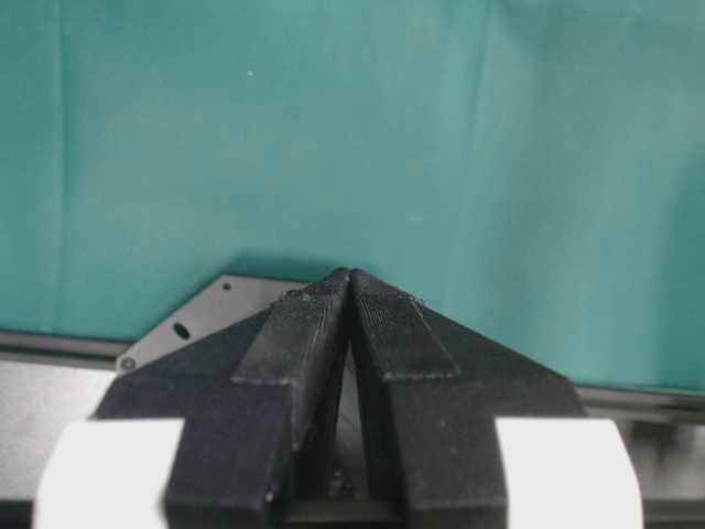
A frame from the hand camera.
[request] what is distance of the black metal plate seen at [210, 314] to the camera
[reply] 43.8 centimeters
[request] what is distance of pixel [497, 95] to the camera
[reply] 43.1 centimeters
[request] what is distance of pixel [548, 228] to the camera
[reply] 45.4 centimeters
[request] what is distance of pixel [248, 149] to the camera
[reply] 43.2 centimeters
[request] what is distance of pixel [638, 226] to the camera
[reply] 45.6 centimeters
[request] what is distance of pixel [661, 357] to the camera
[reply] 47.9 centimeters
